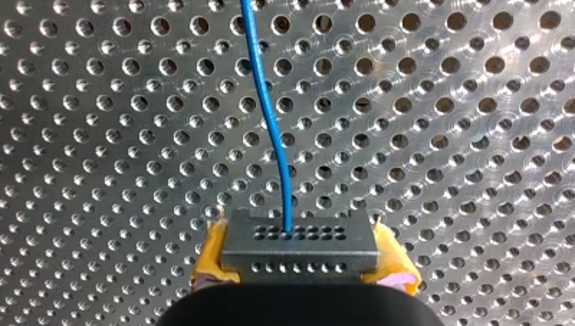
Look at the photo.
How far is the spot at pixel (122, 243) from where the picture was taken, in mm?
Roughly 290 mm.
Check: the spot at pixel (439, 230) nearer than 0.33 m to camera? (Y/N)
Y
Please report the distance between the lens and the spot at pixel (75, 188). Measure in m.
I'd estimate 0.273 m.
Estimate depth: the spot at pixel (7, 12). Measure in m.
0.225 m, roughly.
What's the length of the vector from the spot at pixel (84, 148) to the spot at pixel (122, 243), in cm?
Looks like 7.1 cm.
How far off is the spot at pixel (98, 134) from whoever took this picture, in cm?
I'd estimate 25.2 cm.
